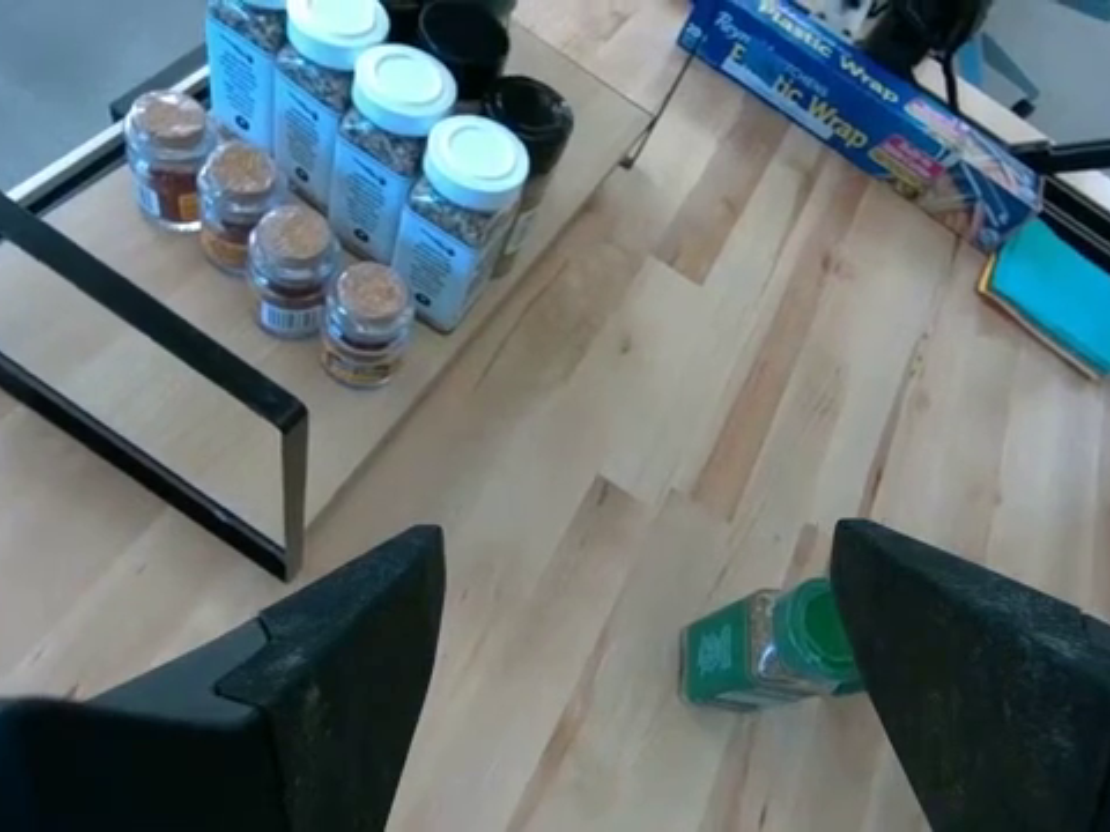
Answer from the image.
Q1. If the green-topped jar at x=766, y=650 is pushed straight away from the white-topped jar at x=477, y=162, which way does the green-topped jar at x=766, y=650 slide in the image, left or right?
A1. Right

Q2. To set a cup down as far from the green-topped jar at x=766, y=650 as possible, which side of the image should it go on, left or right?
A2. Left

Q3. Suppose the image is a map with north at the bottom. Is the white-topped jar at x=477, y=162 north of the green-topped jar at x=766, y=650?
A3. No

